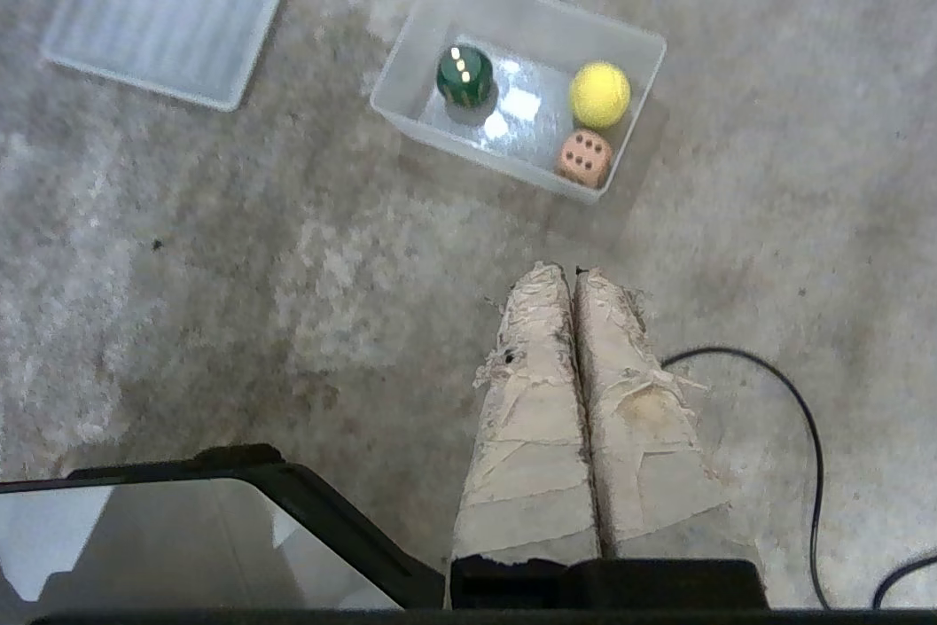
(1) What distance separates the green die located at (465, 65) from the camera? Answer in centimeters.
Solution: 60.5 centimeters.
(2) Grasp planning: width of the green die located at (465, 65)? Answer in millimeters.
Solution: 60 millimeters.
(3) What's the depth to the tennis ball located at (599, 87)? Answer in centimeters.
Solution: 58.7 centimeters.
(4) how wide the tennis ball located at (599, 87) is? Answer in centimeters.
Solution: 6.2 centimeters.
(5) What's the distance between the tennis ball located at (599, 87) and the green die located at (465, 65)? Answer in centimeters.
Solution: 14.5 centimeters.
